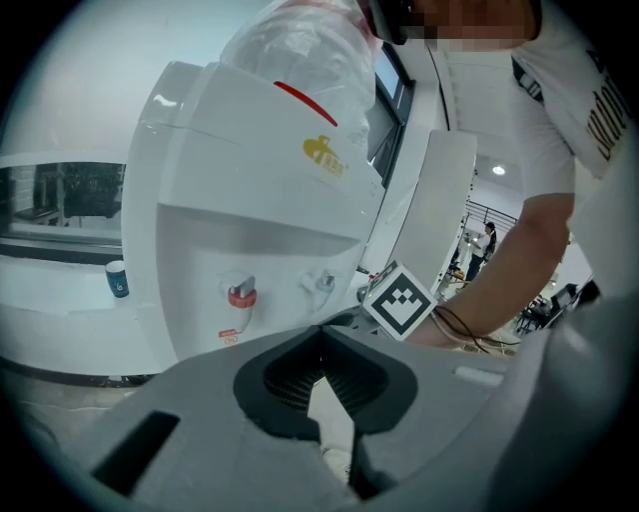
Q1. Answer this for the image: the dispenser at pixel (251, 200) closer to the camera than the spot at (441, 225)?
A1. Yes

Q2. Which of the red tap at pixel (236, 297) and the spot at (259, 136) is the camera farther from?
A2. The red tap at pixel (236, 297)

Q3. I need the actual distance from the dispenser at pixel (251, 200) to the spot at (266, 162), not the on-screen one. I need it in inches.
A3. Around 1.2 inches

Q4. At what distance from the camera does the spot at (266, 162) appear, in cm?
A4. Around 9.9 centimetres

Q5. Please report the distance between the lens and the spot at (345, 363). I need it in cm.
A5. Around 7.2 centimetres

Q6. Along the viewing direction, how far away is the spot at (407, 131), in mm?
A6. Around 1093 millimetres

